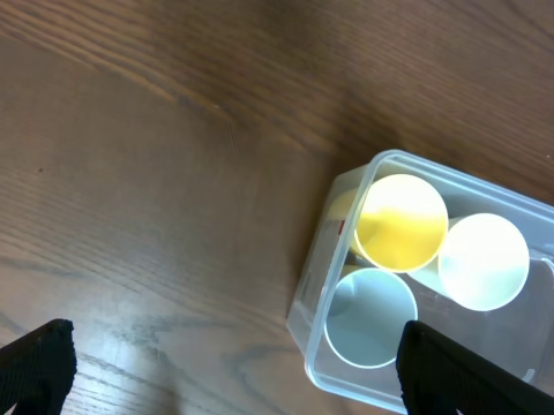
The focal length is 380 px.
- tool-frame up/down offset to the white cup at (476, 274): down 10cm
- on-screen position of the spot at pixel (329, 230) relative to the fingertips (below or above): above
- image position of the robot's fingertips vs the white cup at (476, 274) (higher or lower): lower
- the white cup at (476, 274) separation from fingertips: 27cm
